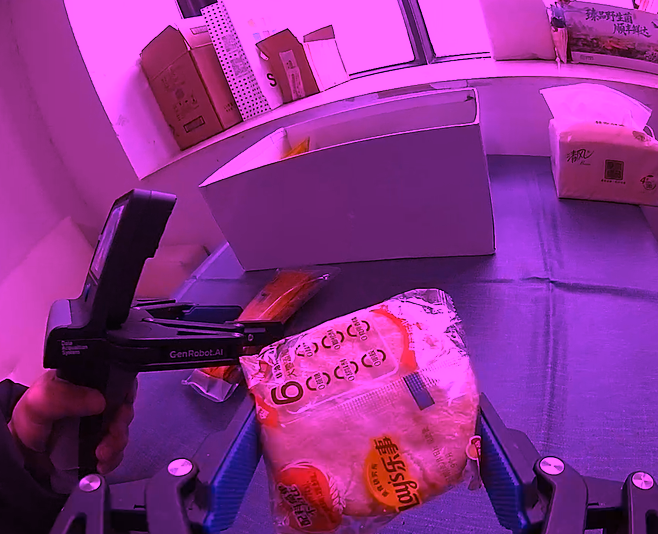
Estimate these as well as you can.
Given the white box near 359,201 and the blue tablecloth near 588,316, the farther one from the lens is the white box.
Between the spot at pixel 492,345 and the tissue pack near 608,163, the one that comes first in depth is the spot at pixel 492,345.
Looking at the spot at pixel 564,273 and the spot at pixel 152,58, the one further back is the spot at pixel 152,58.
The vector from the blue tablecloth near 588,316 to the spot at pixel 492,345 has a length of 0.08 m.
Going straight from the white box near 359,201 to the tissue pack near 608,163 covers 0.27 m.
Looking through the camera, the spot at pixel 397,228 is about 0.29 m away.
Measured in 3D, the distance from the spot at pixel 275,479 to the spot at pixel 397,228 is 0.24 m.
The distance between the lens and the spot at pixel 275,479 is 0.09 m.
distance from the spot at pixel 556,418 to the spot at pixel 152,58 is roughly 1.19 m
